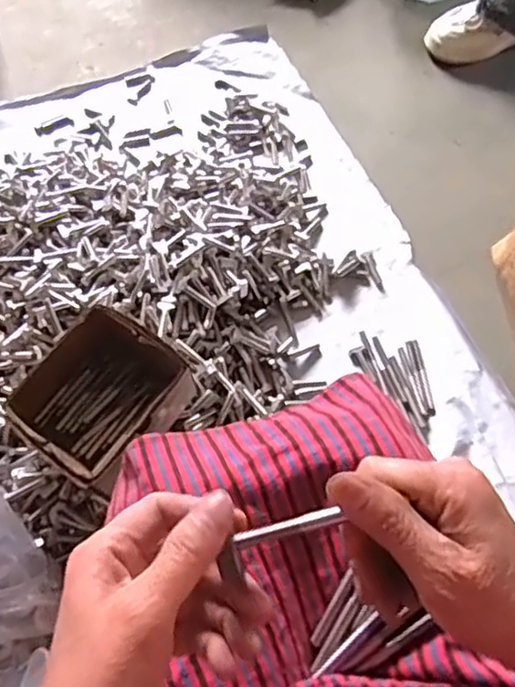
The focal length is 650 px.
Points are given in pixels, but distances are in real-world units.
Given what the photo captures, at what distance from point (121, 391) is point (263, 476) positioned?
34.1 cm

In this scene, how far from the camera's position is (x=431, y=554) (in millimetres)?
286

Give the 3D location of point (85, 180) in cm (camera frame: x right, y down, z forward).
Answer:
(-24.9, -23.6, 90.0)

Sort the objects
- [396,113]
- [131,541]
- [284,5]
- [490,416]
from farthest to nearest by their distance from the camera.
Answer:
[284,5] → [396,113] → [490,416] → [131,541]

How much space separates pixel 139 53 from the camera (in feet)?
3.710

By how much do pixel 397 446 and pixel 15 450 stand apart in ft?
1.646

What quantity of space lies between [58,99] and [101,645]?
3.339 feet

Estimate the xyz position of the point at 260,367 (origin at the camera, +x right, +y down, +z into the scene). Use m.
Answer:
(0.003, 0.028, 0.825)

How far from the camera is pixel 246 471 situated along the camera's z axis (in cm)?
41.7

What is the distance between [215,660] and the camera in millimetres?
302

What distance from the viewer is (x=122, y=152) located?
1.017 m

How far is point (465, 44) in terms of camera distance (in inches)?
43.61

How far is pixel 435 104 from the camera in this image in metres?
1.092

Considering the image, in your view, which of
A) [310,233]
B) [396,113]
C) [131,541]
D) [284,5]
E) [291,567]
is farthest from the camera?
[284,5]

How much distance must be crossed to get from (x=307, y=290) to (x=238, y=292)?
0.120 m

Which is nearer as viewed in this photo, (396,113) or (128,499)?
(128,499)

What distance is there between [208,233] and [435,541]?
617 millimetres

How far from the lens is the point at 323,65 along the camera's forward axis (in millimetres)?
1125

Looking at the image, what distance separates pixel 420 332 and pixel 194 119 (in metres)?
0.512

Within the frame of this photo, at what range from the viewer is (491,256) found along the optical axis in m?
0.941

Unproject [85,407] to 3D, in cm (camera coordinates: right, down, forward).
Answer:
(-18.8, 6.8, 70.6)

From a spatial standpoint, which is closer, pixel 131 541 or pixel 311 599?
pixel 131 541

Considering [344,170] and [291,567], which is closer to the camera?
[291,567]
